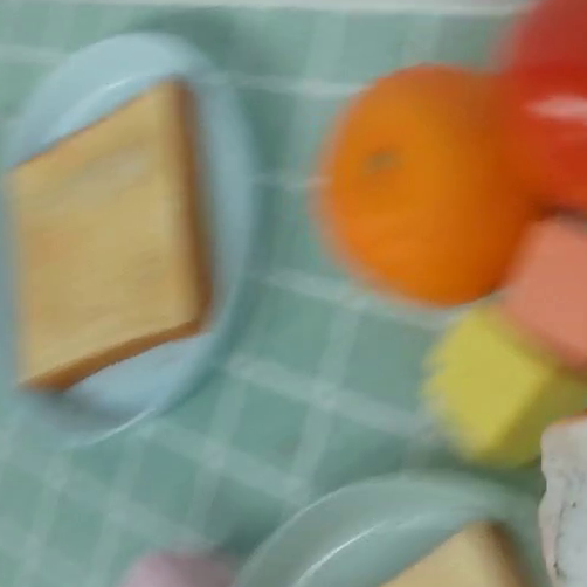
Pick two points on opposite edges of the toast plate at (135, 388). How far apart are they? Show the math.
Actual span ≈ 18.8 cm
Edges: (119, 35), (119, 429)
Span in pixels = 429 - 35 = 394 px
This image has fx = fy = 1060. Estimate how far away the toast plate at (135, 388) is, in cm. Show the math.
Distance = focal length · actual span / span in pixels = 1060 · 18.8 / 394 = 50.6 cm
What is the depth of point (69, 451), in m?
0.51
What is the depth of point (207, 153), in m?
0.46
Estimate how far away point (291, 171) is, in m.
0.44
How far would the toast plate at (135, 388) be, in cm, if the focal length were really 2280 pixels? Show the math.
Distance = focal length · actual span / span in pixels = 2280 · 18.8 / 394 = 108.8 cm
